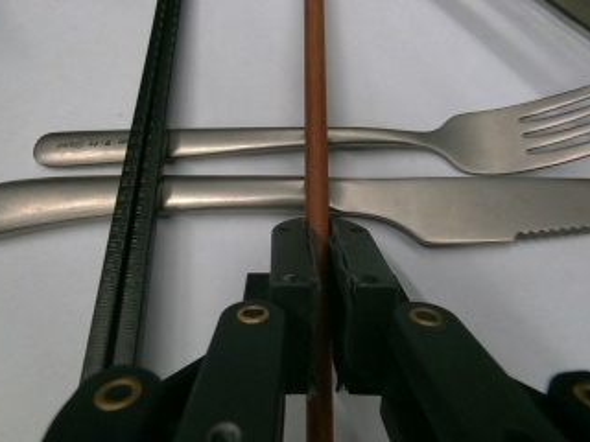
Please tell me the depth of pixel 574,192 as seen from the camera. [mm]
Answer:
117 mm.
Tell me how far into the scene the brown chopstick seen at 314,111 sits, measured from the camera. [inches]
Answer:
4.8 in.
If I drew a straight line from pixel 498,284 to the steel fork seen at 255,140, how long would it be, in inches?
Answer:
3.2 in.
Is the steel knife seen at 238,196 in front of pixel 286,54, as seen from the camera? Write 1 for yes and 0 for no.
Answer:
1
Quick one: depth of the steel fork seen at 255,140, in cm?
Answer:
12.5 cm.
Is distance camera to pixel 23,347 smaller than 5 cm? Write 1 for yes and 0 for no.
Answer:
0
